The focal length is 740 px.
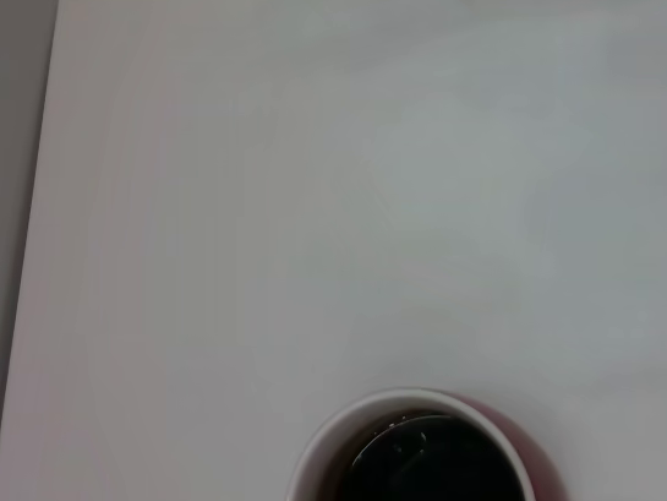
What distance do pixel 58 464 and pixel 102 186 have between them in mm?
157

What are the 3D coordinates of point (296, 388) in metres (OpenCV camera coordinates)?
(-0.017, 0.065, 0.349)

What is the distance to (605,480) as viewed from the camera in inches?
11.53

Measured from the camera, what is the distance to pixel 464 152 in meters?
0.36

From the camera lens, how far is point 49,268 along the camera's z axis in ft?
1.40

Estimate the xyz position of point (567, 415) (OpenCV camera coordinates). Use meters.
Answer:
(0.094, 0.066, 0.305)

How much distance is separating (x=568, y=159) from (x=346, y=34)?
5.69 inches

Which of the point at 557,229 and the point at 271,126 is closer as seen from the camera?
the point at 557,229

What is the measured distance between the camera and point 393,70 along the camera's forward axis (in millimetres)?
394

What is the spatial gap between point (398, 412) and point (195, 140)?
0.22 meters

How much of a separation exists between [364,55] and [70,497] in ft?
0.90

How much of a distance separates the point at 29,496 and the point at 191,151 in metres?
0.20

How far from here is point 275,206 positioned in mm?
389

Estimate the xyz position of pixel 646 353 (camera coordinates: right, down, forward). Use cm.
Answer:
(12.5, 4.1, 30.4)

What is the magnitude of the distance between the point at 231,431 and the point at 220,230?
0.11 m

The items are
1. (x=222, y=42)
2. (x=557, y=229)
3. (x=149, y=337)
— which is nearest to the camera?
(x=557, y=229)

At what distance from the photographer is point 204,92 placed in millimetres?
434

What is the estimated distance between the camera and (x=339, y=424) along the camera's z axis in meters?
0.26

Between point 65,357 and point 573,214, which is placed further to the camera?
point 65,357

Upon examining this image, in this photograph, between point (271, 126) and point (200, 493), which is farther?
point (271, 126)

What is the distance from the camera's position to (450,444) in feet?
1.00

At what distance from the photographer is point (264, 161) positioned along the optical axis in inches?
15.83

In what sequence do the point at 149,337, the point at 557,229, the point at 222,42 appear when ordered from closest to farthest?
the point at 557,229, the point at 149,337, the point at 222,42
